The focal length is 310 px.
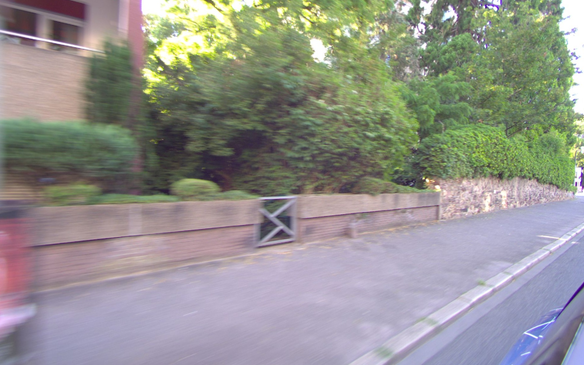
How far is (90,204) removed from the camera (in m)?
3.62

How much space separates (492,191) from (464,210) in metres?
2.95

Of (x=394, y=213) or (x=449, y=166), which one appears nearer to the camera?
(x=394, y=213)

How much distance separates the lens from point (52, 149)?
3403mm

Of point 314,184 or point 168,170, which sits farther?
point 314,184

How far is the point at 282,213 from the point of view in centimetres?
668

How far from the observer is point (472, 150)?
1092cm

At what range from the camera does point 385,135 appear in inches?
272

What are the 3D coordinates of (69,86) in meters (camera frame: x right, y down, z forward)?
(-3.52, -1.47, 4.81)

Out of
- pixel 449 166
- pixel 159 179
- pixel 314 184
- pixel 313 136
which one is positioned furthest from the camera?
pixel 449 166

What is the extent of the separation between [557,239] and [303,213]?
263 inches

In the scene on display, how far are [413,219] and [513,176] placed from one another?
8926 millimetres

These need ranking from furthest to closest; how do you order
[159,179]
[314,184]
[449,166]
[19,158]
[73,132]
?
[449,166]
[314,184]
[159,179]
[73,132]
[19,158]

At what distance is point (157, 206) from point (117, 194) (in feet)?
3.28

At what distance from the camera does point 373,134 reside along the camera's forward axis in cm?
651

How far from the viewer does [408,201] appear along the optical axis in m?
8.54

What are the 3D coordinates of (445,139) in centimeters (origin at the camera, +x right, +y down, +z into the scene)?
(487, -130, 986)

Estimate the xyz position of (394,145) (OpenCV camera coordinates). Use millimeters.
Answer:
(2405, -838, 7254)

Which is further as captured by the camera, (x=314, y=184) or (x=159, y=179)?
(x=314, y=184)

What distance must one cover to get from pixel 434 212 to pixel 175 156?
7.76m

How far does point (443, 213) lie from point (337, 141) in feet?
18.6

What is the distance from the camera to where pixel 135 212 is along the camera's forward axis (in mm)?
3984

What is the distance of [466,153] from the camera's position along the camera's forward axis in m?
10.5
